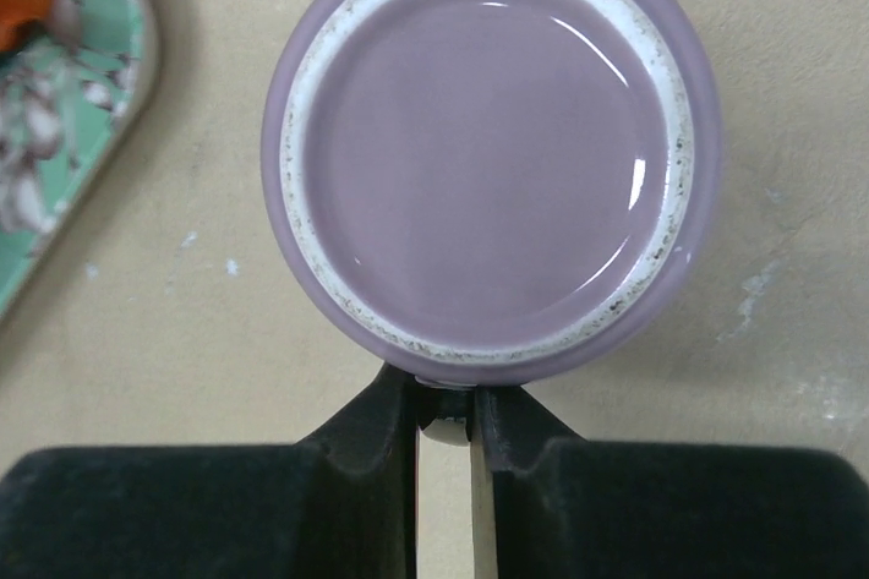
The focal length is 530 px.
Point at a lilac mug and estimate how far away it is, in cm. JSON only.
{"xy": [486, 164], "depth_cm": 9.4}
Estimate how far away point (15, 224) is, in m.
0.23
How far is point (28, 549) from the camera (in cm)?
3.0
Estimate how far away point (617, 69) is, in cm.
8.9
